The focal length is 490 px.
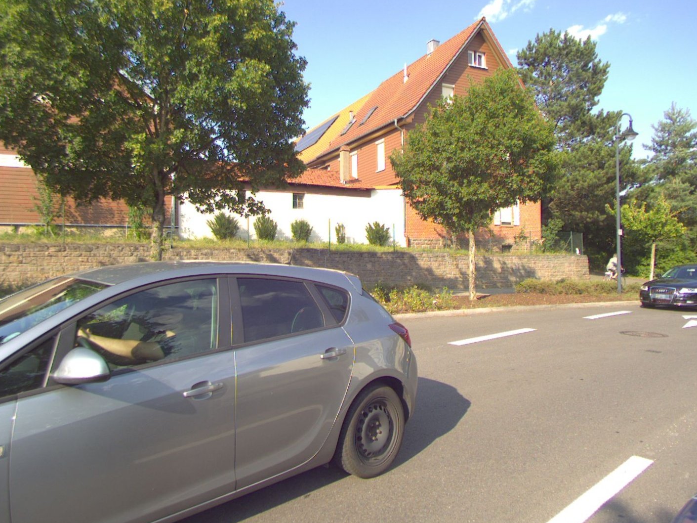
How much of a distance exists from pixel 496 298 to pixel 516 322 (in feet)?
15.1

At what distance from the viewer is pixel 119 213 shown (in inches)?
785

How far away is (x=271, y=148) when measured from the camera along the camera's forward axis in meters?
12.4

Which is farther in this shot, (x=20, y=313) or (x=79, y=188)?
(x=79, y=188)

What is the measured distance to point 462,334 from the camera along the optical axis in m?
9.81

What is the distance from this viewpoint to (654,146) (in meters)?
36.1

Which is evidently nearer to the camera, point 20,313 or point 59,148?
point 20,313

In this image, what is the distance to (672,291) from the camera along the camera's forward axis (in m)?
15.8

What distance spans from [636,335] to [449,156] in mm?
7016

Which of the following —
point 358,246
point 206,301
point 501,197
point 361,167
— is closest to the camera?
point 206,301

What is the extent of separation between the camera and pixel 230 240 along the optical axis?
22.1m

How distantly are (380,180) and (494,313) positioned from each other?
16061mm

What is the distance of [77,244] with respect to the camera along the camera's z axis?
52.8 ft

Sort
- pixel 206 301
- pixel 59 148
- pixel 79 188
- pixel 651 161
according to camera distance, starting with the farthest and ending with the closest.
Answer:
pixel 651 161 → pixel 79 188 → pixel 59 148 → pixel 206 301

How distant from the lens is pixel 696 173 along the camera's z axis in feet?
109

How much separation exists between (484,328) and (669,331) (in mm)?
3726

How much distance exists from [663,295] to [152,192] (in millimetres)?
15145

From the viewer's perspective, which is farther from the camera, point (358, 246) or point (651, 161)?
point (651, 161)

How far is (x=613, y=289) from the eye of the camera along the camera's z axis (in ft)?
66.6

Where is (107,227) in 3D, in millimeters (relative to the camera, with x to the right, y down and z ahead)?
(-10025, -1350, 19765)

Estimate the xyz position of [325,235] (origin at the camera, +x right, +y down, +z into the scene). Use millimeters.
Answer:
(-1193, -1284, 24430)

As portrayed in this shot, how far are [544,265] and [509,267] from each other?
2.47 meters

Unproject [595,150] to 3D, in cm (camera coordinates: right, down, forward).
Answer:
(1421, -620, 2931)
